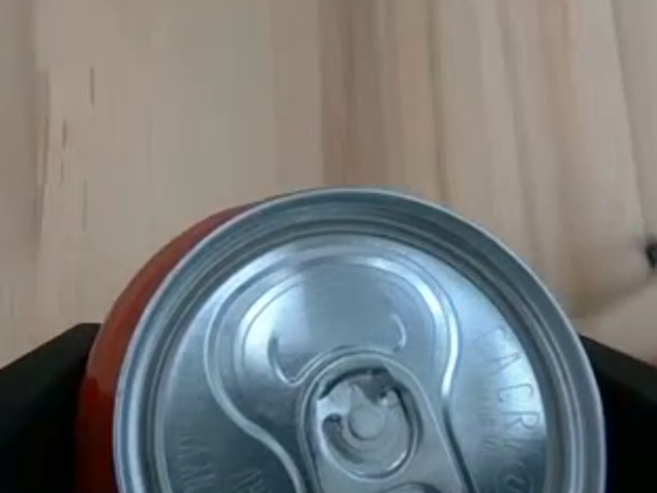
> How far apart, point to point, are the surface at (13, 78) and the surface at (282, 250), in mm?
About 216 mm.
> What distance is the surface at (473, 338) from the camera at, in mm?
About 81 mm.
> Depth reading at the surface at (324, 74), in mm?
About 284 mm.
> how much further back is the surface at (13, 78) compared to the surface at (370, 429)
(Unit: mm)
About 174 mm.
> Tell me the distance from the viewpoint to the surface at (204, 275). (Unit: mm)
About 75 mm.
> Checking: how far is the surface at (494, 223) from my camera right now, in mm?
About 296 mm.
